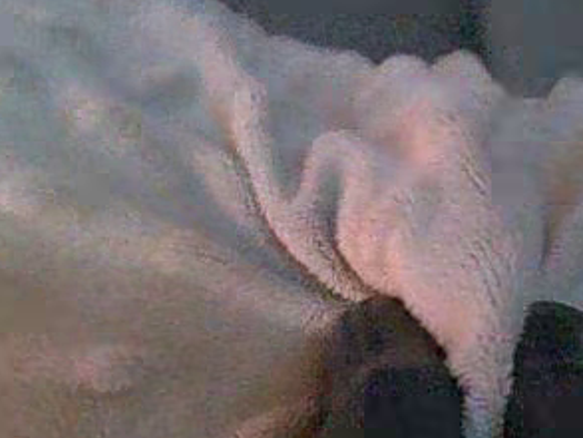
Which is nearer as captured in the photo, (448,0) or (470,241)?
(470,241)

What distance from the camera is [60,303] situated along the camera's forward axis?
94 millimetres

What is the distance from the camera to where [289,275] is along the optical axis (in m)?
0.104

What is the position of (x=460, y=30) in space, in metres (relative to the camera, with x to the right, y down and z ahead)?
(0.150, -0.164, 0.720)

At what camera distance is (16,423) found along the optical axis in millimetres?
84

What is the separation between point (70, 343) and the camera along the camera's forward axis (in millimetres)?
92

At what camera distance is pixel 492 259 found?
3.33 inches

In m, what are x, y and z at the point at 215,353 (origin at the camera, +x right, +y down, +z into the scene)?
(-0.009, 0.016, 0.095)

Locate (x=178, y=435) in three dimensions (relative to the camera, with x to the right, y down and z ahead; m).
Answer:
(-0.012, 0.023, 0.088)

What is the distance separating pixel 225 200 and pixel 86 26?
0.161 feet

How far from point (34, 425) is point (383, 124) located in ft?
0.223

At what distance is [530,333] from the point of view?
0.257ft

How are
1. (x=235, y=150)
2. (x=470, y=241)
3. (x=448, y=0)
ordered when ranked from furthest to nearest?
(x=448, y=0) > (x=235, y=150) > (x=470, y=241)

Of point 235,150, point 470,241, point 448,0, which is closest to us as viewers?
point 470,241

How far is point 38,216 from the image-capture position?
0.332 feet

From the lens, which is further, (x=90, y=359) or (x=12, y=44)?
(x=12, y=44)

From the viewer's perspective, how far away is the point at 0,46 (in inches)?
5.09

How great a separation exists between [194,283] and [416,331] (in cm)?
3.1

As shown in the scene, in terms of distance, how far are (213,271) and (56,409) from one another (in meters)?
0.025

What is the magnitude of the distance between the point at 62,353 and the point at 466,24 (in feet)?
2.236

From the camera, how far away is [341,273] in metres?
0.101

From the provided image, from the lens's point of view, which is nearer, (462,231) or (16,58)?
(462,231)

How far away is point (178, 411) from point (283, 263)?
0.080ft
